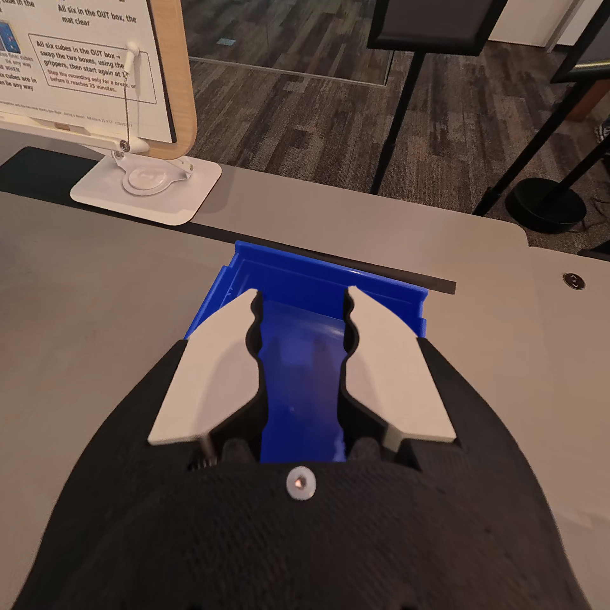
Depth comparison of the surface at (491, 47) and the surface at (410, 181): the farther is the surface at (491, 47).
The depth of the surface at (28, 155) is 48.7 centimetres.
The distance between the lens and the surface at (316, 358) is 32.7 centimetres.
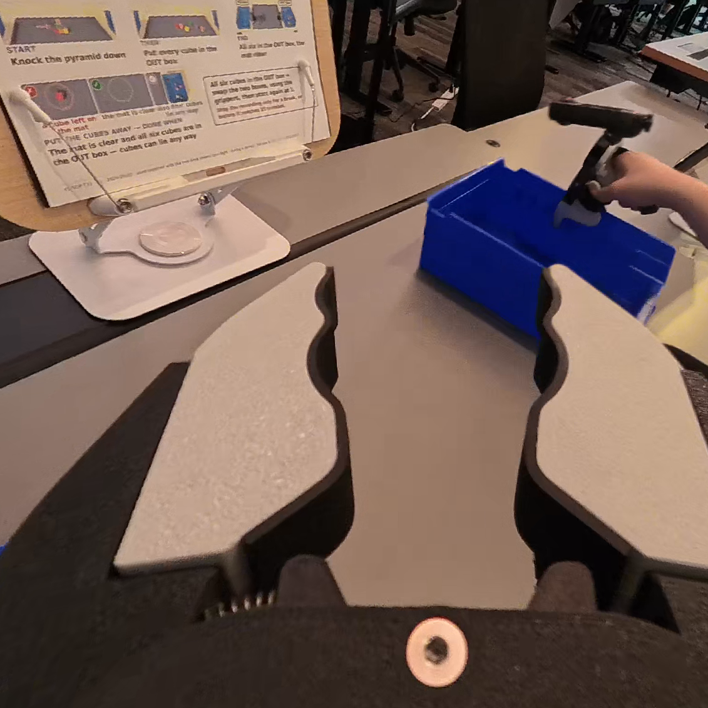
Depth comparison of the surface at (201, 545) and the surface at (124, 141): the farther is the surface at (124, 141).
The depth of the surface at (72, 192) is 40.4 centimetres.
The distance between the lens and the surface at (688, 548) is 5.9 centimetres.
